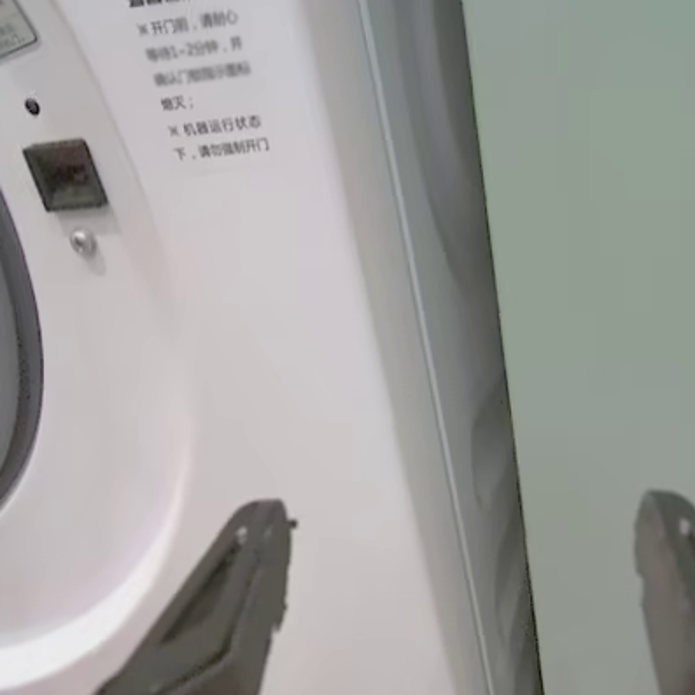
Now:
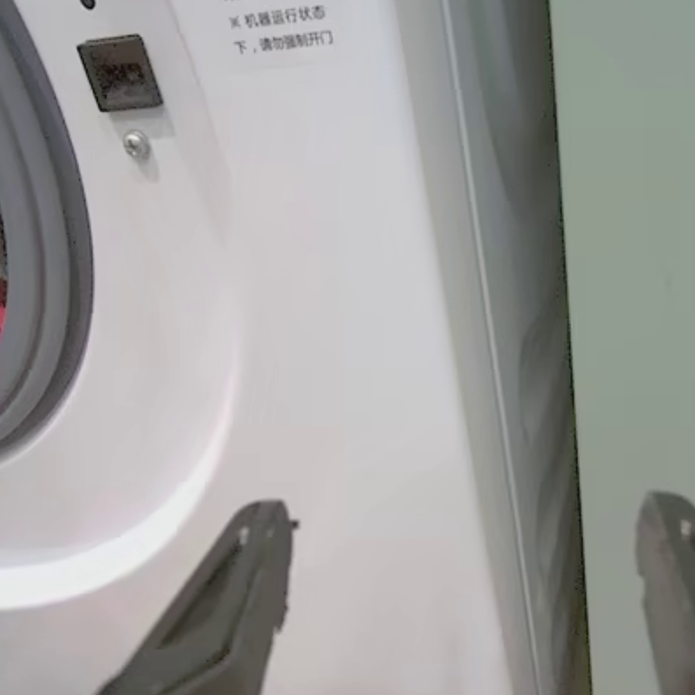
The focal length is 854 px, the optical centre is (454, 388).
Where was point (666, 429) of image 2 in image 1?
[607, 506]
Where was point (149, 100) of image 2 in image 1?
[94, 200]
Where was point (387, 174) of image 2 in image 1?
[325, 268]
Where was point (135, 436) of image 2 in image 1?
[87, 520]
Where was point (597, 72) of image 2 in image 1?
[521, 172]
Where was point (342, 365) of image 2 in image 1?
[288, 449]
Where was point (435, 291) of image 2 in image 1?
[376, 378]
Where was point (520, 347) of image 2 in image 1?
[463, 428]
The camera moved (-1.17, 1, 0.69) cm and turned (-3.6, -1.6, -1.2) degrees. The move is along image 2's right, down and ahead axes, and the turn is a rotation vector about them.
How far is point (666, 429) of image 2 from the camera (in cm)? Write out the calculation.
In image 1: (607, 506)
Lens distortion: small
Corrected for the turn = (607, 506) rotated by (3.6, 1.6, 1.2) degrees = (629, 456)
Disparity in x = 629 − 666 = -37 px
Pixels from centre = 629 − 454 = 175 px
Depth = (focal length × move right − pixels from centre × move ahead) ÷ disparity = (854 × (-1.17) − 175 × 0.69) ÷ (-37) = (-999.18 − 120.75) ÷ (-37) = -1119.93 ÷ (-37) = 30.3 cm
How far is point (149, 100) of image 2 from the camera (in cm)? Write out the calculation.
In image 1: (94, 200)
Lens distortion: small
Corrected for the turn = (94, 200) rotated by (3.6, 1.6, 1.2) degrees = (121, 138)
Disparity in y = 138 − 100 = 38 px
Pixels from centre = 138 − 388 = -250 px
Depth = (focal length × move down − pixels from centre × move ahead) ÷ disparity = (854 × 1 − (-250) × 0.69) ÷ 38 = (854 − (-172.5)) ÷ 38 = 1026.5 ÷ 38 = 27.0 cm
